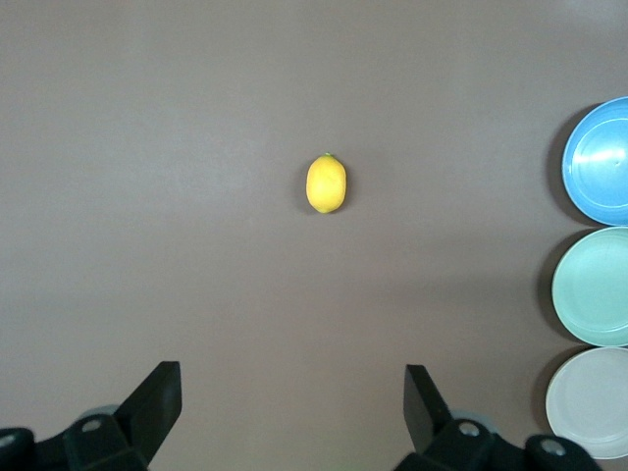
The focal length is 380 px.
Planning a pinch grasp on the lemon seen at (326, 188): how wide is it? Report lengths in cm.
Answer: 5.9 centimeters
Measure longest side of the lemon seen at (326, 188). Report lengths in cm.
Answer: 8.7 centimeters
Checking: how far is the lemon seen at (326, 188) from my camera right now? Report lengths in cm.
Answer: 56.4 centimeters
